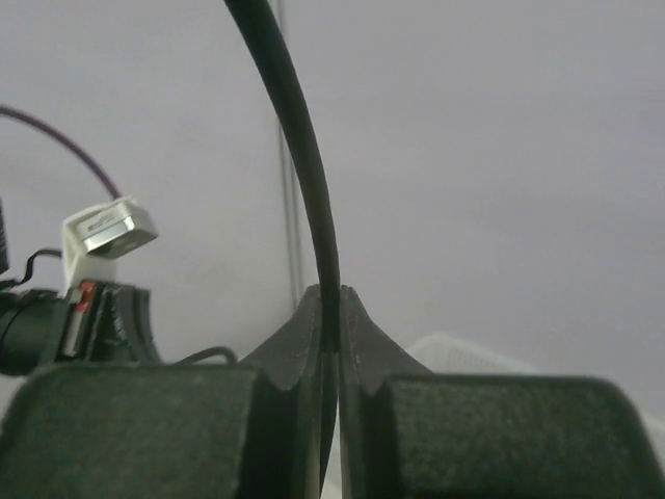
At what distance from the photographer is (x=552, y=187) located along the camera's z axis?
60.0cm

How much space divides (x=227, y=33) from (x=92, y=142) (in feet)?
1.154

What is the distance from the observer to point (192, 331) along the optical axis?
2.983ft

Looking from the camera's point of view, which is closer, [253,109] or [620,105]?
[620,105]

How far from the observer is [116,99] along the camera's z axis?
702 mm

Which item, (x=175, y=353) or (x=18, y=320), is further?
(x=175, y=353)

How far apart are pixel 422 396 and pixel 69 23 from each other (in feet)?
2.701

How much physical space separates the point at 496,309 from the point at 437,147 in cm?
30.4

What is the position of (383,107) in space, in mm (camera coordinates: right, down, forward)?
(94, -277, 761)

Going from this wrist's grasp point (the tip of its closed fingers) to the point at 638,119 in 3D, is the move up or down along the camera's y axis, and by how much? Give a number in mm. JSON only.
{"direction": "up", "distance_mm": 190}

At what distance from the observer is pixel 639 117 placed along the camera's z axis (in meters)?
0.510

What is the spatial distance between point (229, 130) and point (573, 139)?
2.136ft

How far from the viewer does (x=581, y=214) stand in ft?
1.913

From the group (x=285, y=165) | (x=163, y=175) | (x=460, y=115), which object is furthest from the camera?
(x=285, y=165)

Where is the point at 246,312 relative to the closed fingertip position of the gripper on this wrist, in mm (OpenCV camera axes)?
(-216, 126, 862)

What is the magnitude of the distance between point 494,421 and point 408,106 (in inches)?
29.82

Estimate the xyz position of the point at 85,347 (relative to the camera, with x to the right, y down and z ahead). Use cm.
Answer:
(-16.9, 6.3, 27.3)

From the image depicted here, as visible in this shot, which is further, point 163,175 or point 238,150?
point 238,150

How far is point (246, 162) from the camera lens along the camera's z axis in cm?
92.4

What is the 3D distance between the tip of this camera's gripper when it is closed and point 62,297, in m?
0.230

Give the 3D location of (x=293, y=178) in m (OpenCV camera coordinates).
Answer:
(-0.100, -0.189, 1.005)

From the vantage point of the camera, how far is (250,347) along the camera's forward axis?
3.423ft

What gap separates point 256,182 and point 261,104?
0.576 feet

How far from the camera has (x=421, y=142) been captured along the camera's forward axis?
2.389ft

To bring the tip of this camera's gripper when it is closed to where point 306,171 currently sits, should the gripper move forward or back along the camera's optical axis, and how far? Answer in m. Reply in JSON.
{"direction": "back", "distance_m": 0.057}

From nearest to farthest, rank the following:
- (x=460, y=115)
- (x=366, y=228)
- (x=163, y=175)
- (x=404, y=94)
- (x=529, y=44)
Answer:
(x=529, y=44) → (x=460, y=115) → (x=404, y=94) → (x=163, y=175) → (x=366, y=228)

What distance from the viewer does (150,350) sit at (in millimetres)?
310
